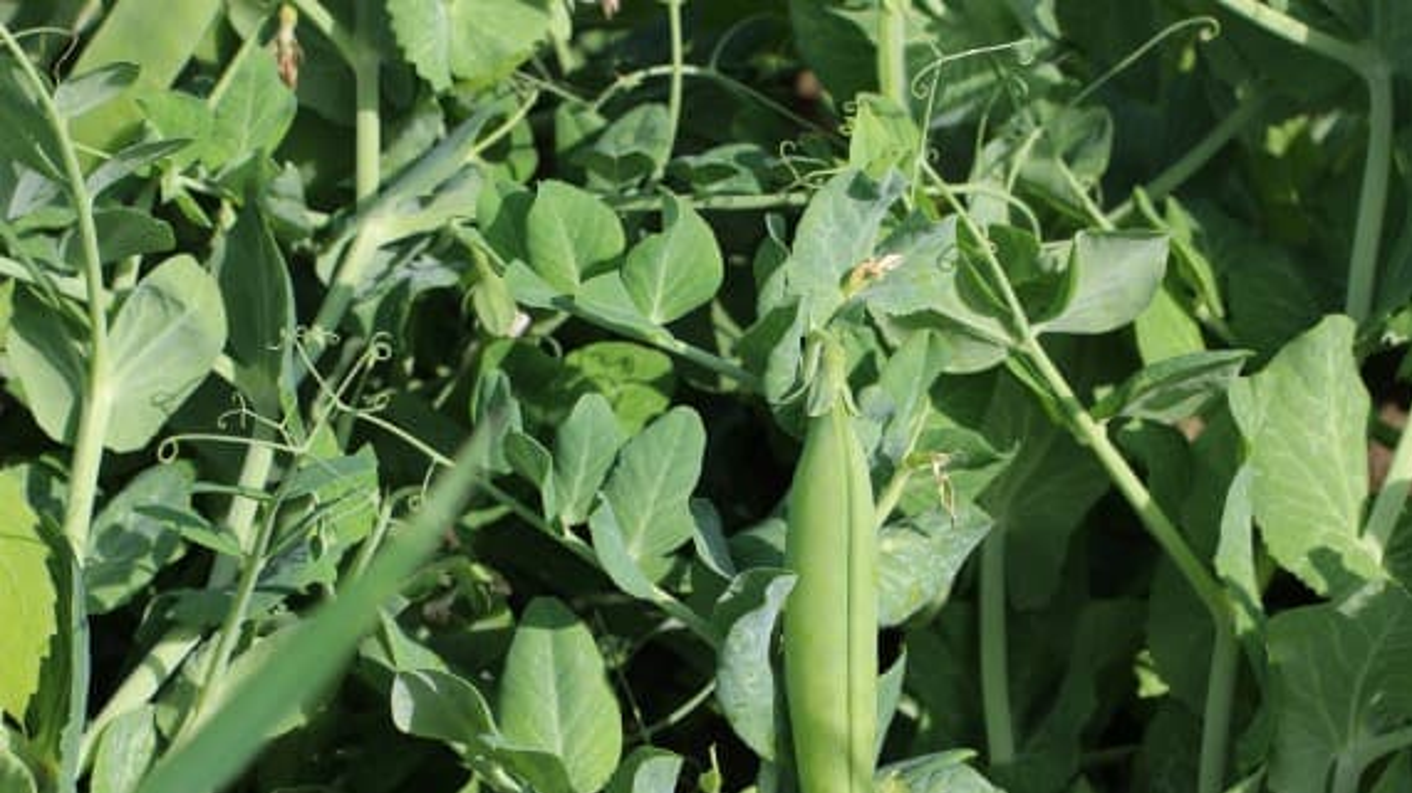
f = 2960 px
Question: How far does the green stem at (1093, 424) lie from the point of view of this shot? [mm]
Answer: 503 millimetres

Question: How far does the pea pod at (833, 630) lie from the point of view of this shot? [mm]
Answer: 450 millimetres

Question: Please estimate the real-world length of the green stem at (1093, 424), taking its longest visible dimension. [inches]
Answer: 3.6 inches

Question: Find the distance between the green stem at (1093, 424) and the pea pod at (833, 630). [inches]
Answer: 3.0 inches

